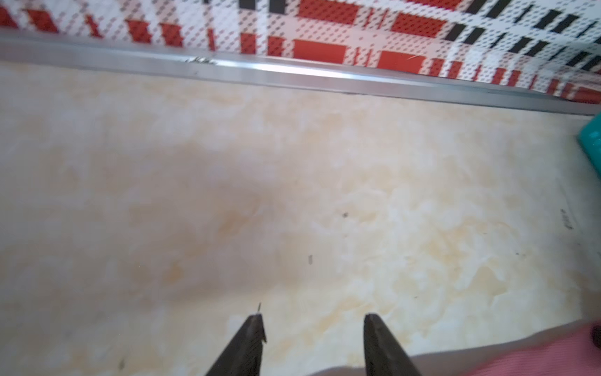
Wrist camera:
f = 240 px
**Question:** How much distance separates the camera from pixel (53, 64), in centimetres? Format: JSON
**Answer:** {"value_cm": 20.9}

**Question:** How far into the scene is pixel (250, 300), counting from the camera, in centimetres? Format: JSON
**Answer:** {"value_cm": 16.2}

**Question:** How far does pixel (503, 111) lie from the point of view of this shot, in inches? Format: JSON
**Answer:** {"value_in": 11.8}

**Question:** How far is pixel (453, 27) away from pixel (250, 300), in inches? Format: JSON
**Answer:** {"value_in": 14.2}

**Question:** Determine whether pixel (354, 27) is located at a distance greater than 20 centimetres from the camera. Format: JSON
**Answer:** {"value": true}

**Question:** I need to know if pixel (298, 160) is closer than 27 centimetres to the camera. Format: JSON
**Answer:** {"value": true}

